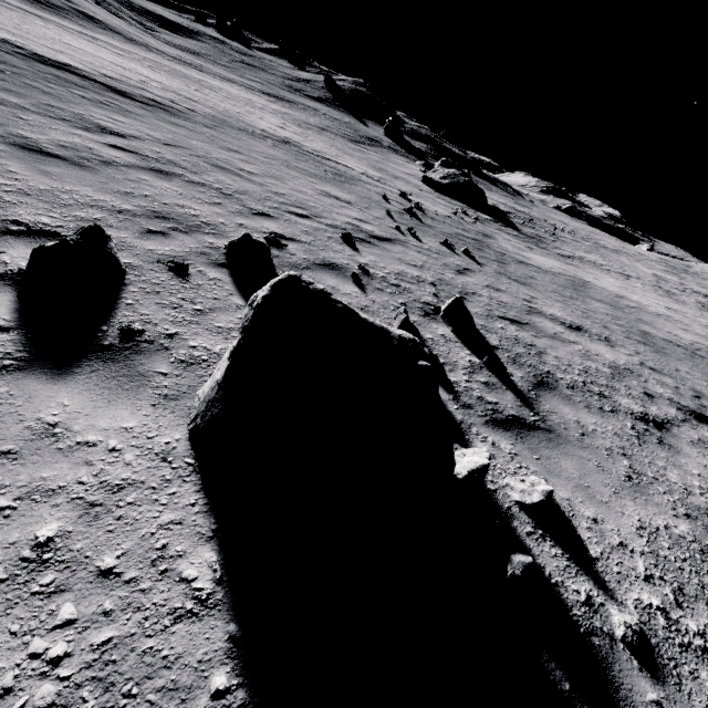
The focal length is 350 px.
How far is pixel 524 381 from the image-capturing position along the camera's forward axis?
5.49 meters

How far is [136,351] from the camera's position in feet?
9.90

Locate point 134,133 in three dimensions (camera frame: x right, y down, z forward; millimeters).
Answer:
(-5389, -5416, 8688)

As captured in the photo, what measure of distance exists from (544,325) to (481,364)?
4.00m

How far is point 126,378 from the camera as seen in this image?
2744 millimetres

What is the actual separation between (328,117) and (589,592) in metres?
58.8

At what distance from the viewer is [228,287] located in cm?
450

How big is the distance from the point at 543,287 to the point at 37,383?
13.1 m

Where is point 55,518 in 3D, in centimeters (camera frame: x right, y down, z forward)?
(-156, 86, 185)

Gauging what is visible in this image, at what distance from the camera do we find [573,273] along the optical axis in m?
17.5

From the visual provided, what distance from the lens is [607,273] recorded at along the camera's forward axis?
23328 mm

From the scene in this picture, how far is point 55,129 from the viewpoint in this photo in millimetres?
6812

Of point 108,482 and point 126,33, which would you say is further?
point 126,33

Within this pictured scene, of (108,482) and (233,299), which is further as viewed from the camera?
(233,299)

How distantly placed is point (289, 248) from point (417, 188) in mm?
22677

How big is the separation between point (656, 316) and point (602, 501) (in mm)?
16144

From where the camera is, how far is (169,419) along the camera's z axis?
259 cm

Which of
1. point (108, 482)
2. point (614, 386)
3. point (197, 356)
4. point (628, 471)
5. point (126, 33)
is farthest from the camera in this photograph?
point (126, 33)

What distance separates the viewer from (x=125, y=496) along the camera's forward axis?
2061 mm

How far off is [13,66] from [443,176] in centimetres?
2867

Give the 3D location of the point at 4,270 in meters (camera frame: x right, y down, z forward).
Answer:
(-3.17, -0.76, 3.21)

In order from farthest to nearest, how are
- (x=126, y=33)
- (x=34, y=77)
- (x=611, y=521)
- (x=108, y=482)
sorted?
(x=126, y=33) → (x=34, y=77) → (x=611, y=521) → (x=108, y=482)
